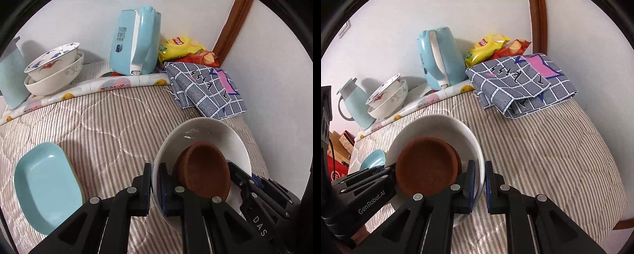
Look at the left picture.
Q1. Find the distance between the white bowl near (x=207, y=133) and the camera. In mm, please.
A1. Roughly 134 millimeters from the viewpoint.

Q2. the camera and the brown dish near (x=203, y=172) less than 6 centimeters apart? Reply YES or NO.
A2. NO

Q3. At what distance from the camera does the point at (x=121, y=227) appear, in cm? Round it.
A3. The camera is 4 centimeters from the point at (x=121, y=227).

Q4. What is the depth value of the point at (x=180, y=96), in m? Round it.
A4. Roughly 0.28 meters from the viewpoint.

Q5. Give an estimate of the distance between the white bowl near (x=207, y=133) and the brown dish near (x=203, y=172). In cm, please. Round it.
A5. Estimated: 5 centimeters.

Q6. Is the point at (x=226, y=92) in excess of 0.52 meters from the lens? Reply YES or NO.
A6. NO

